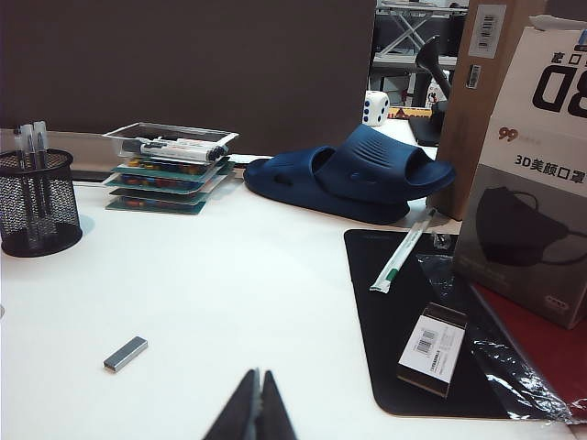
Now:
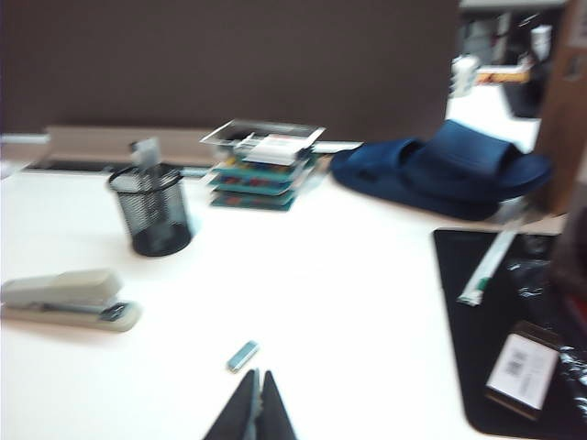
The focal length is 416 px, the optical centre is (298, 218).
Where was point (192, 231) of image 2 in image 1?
[82, 230]
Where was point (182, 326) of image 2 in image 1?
[54, 326]
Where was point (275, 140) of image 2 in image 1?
[186, 141]
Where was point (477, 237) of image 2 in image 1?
[387, 236]
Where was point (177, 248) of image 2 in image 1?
[61, 248]
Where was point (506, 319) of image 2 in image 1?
[416, 306]
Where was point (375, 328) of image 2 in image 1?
[283, 320]
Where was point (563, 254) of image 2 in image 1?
[467, 242]
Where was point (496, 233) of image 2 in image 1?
[405, 232]
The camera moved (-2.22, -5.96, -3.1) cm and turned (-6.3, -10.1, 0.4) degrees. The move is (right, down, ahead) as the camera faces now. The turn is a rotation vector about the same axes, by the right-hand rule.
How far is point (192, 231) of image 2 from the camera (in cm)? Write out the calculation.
Match in image 1: (82, 230)
Lens distortion: small
With the camera's turn undone = (82, 230) rotated by (6.3, 10.1, -0.4) degrees = (168, 186)
Shift in y = 186 - 231 = -45 px
Pixels from centre = 186 - 218 = -32 px
Depth = (focal length × move down - pixels from centre × move ahead) / shift = (416 × (-5.96) - (-32) × (-3.1)) / (-45) = (-2479.36 - 99.2) / (-45) = -2578.56 / (-45) = 57.3 cm
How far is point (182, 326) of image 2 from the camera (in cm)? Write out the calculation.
Match in image 1: (54, 326)
Lens distortion: small
With the camera's turn undone = (54, 326) rotated by (6.3, 10.1, -0.4) degrees = (149, 273)
Shift in y = 273 - 326 = -53 px
Pixels from centre = 273 - 218 = 55 px
Depth = (focal length × move down - pixels from centre × move ahead) / shift = (416 × (-5.96) - 55 × (-3.1)) / (-53) = (-2479.36 - (-170.5)) / (-53) = -2308.86 / (-53) = 43.6 cm
